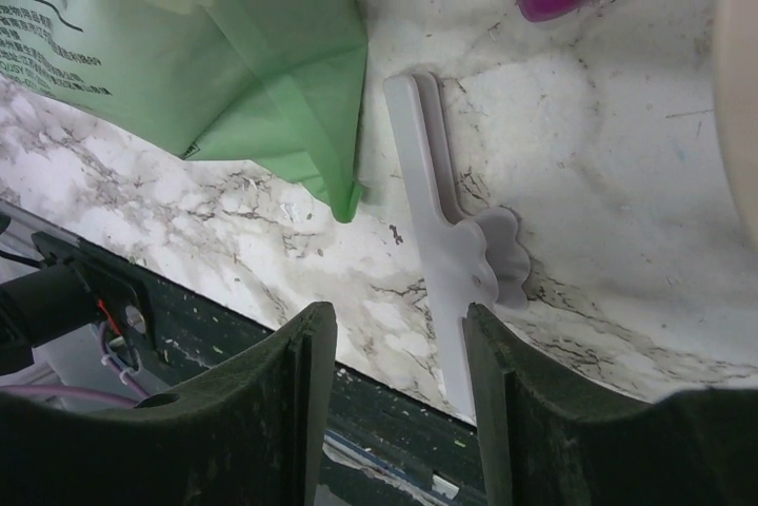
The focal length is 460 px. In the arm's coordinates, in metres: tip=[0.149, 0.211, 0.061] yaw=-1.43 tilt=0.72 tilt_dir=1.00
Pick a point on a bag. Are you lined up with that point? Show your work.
Bag: pixel (225, 78)
Going straight down, the gripper lands at: (456, 270)
Gap right in the image ≈ -0.060 m
Gap up in the image ≈ 0.071 m
Image right, in the arm's axes = (cos(yaw), sin(yaw)) = (cos(-1.43), sin(-1.43)) = (0.140, -0.990)
Image up, in the arm's axes = (-sin(yaw), cos(yaw)) = (0.990, 0.140)
Move = gap right × image right + gap up × image up = -0.060 × (0.140, -0.990) + 0.071 × (0.990, 0.140) = (0.062, 0.069) m
Target = tip + move = (0.149, 0.211) + (0.062, 0.069) = (0.211, 0.280) m
Length of the move = √(0.062² + 0.069²) = 0.093 m
Lined up (within 0.02 m)? 0.093 ≥ 0.02, so no
